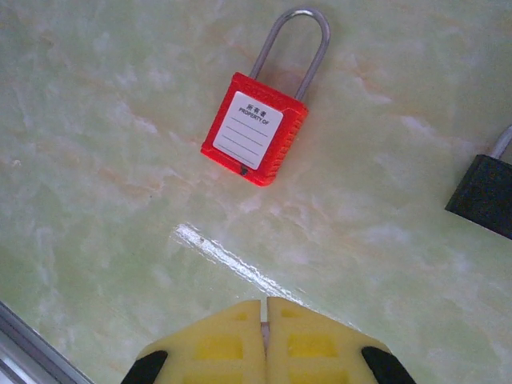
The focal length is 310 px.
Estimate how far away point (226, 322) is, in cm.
7.3
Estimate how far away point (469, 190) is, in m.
0.13
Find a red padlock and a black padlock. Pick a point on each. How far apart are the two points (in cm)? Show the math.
Red padlock: pixel (258, 120), depth ≈ 15.0 cm
Black padlock: pixel (481, 199), depth ≈ 13.2 cm
Gap in the image plane ≈ 10.2 cm
Depth gap = 15.0 − 13.2 = 1.8 cm
Total distance = √(gap in the image plane² + depth gap²) = √(10.2² + 1.8²) = 10.4 cm
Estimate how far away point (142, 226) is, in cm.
20.3
